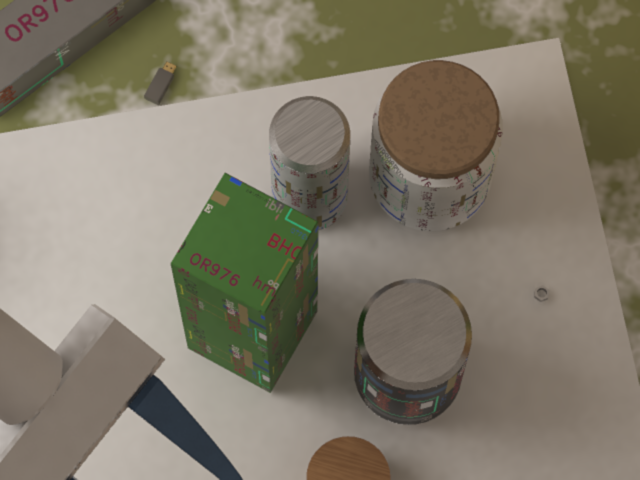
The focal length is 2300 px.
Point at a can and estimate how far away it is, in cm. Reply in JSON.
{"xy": [411, 351], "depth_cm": 146.7}
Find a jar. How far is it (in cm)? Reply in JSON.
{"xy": [434, 145], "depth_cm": 149.6}
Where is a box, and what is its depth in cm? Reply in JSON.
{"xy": [247, 281], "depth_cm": 138.0}
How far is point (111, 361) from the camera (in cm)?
120.6
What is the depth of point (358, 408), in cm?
156.9
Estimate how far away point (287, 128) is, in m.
1.486
